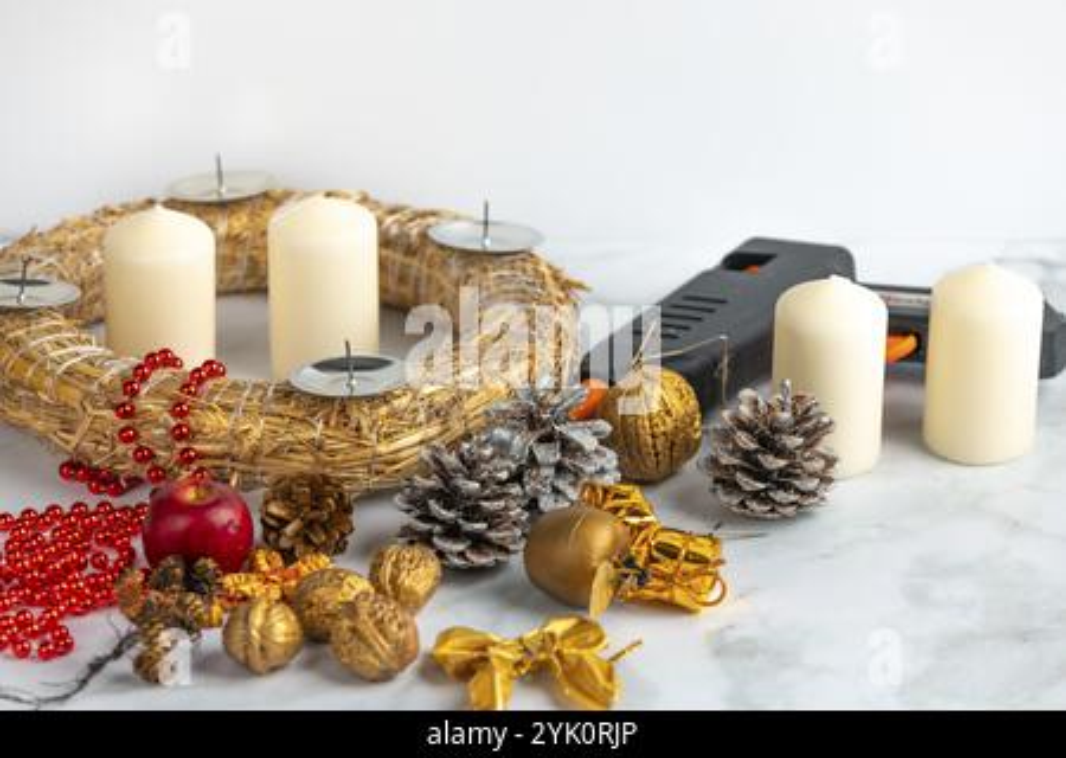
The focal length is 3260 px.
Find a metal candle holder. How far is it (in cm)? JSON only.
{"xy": [349, 375], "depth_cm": 158.0}
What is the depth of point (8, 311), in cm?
167.3
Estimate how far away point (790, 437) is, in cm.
156.7
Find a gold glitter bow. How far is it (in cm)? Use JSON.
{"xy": [531, 654], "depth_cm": 142.9}
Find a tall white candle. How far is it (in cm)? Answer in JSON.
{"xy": [837, 361], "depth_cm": 162.3}
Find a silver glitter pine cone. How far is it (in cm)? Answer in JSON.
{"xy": [771, 455], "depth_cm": 157.3}
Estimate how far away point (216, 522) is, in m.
1.499
